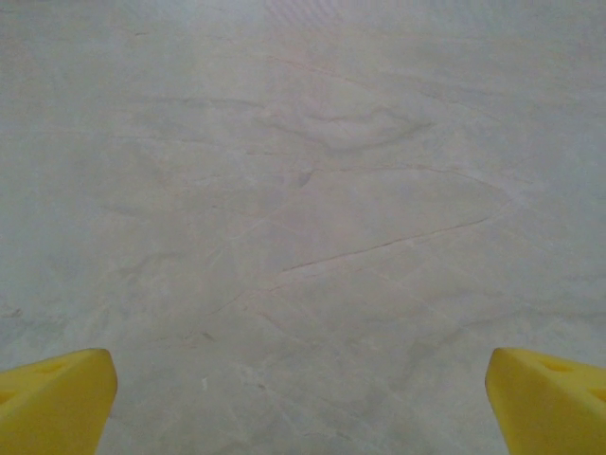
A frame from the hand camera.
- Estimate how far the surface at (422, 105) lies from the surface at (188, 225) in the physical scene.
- It's about 15.4 centimeters.
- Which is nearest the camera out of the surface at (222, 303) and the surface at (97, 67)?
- Should be the surface at (222, 303).
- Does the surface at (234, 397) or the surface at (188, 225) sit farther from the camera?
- The surface at (188, 225) is further.
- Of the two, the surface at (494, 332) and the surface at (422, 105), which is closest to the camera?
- The surface at (494, 332), it seems.
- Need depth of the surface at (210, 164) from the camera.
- 19.2 centimeters or so.
